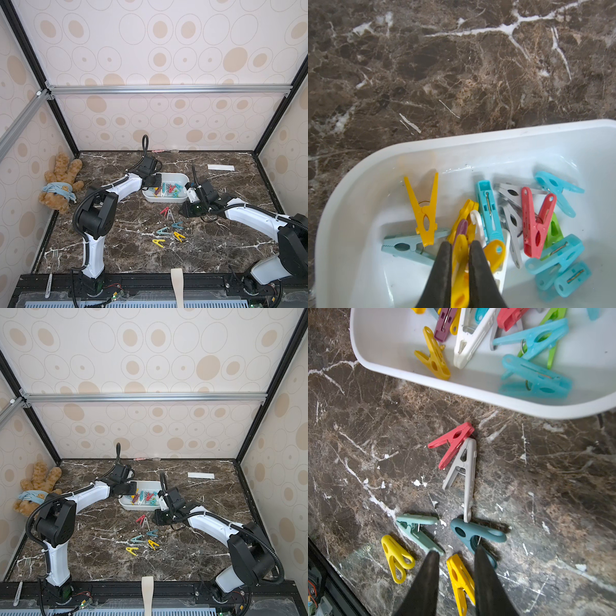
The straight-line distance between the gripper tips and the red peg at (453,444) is 10.7 centimeters.
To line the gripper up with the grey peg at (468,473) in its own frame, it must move 0.2 centimeters up.
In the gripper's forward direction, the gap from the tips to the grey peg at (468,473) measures 8.4 centimeters.
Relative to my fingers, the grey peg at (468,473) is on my right.
